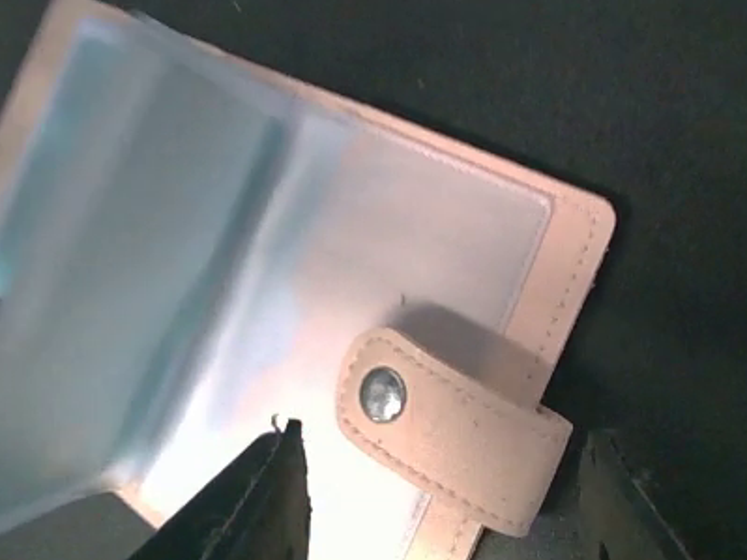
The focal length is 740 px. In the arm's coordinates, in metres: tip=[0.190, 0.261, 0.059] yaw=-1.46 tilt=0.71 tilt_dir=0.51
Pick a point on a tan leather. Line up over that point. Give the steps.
Tan leather: at (487, 452)
Where the gripper would land: (512, 440)
Error right in the image ≈ -0.004 m
Error up in the image ≈ -0.003 m
Image right, in the arm's axes = (cos(yaw), sin(yaw)) = (cos(-1.46), sin(-1.46)) = (0.111, -0.994)
Image up, in the arm's axes = (-sin(yaw), cos(yaw)) = (0.994, 0.111)
Move = error right × image right + error up × image up = -0.004 × (0.111, -0.994) + (-0.003) × (0.994, 0.111) = (-0.003, 0.004) m
Goal = tip + move = (0.190, 0.261) + (-0.003, 0.004) = (0.187, 0.265) m
Distance to move = √((-0.003)² + 0.004²) = 0.005 m
Lined up to begin with (within 0.02 m)? 0.005 < 0.02, so yes
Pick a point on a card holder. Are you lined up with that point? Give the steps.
Card holder: at (212, 240)
Where the gripper would land: (512, 440)
Error right in the image ≈ -0.066 m
Error up in the image ≈ 0.041 m
Image right, in the arm's axes = (cos(yaw), sin(yaw)) = (cos(-1.46), sin(-1.46)) = (0.111, -0.994)
Image up, in the arm's axes = (-sin(yaw), cos(yaw)) = (0.994, 0.111)
Move = error right × image right + error up × image up = -0.066 × (0.111, -0.994) + 0.041 × (0.994, 0.111) = (0.033, 0.070) m
Goal = tip + move = (0.190, 0.261) + (0.033, 0.070) = (0.223, 0.331) m
Distance to move = √(0.033² + 0.070²) = 0.077 m
Lined up (within 0.02 m)? 0.077 ≥ 0.02, so no
